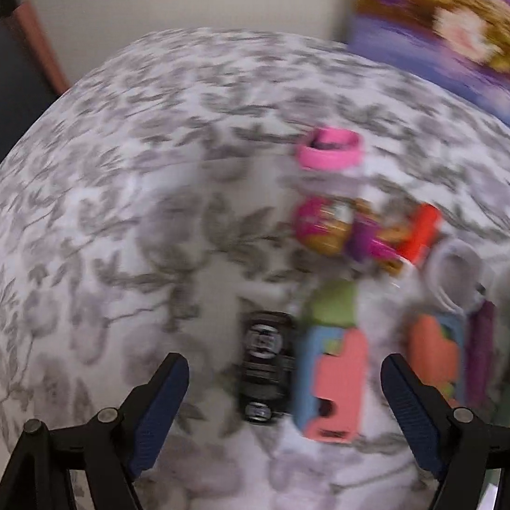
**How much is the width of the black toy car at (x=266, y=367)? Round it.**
3 centimetres

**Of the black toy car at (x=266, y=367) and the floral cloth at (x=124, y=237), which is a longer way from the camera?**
the floral cloth

